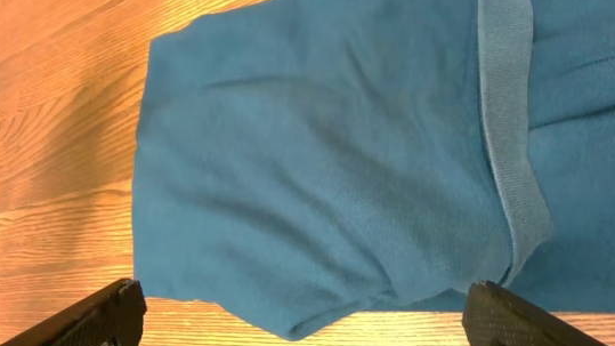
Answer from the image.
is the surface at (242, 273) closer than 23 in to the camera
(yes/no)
Yes.
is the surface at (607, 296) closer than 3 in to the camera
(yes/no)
No.
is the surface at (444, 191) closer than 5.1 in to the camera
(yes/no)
No.
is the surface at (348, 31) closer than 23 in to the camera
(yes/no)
Yes.
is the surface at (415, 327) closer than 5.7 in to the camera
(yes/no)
No.
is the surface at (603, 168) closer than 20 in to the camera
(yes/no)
Yes.
